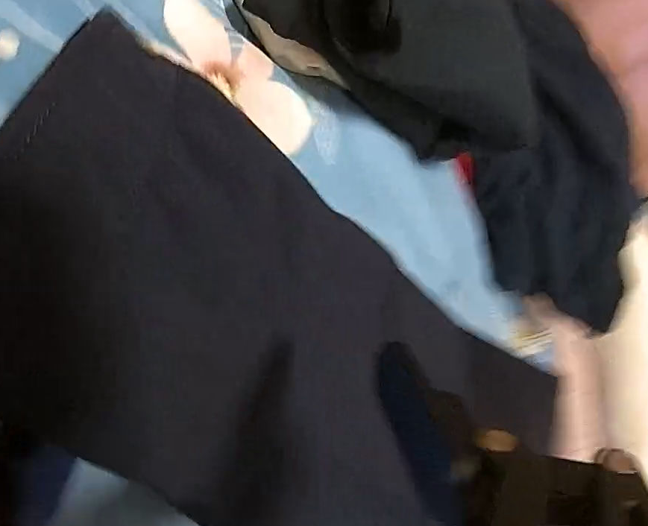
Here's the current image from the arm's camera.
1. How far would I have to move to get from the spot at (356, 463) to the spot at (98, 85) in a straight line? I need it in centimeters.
17.7 cm
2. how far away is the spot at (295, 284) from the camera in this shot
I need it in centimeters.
18.4 cm
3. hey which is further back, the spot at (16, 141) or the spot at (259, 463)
the spot at (259, 463)
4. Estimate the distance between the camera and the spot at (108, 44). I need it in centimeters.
14.5 cm
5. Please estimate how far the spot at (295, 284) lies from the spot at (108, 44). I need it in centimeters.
12.2 cm
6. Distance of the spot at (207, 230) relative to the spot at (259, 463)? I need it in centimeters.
8.5 cm
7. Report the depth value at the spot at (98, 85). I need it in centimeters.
13.8 cm
